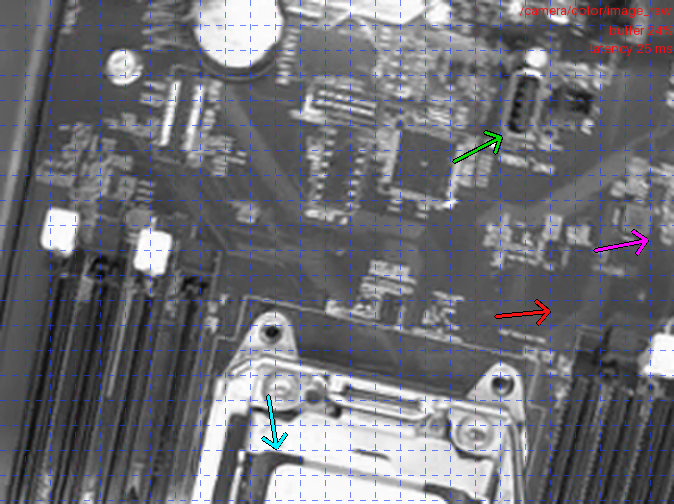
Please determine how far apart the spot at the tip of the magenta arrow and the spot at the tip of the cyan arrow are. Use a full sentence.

The spot at the tip of the magenta arrow and the spot at the tip of the cyan arrow are 0.10 meters apart.

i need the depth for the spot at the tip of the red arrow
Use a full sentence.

The distance from the camera to the spot at the tip of the red arrow comes out to 0.23 meters.

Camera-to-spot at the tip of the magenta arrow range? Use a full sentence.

Measured from the camera, the spot at the tip of the magenta arrow is 0.23 meters away.

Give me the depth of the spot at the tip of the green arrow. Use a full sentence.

The camera is separated from the spot at the tip of the green arrow by 0.22 meters.

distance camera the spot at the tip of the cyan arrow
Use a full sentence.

The depth of the spot at the tip of the cyan arrow is 0.22 meters.

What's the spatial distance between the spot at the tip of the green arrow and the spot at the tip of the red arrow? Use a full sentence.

The spot at the tip of the green arrow and the spot at the tip of the red arrow are 0.04 meters apart.

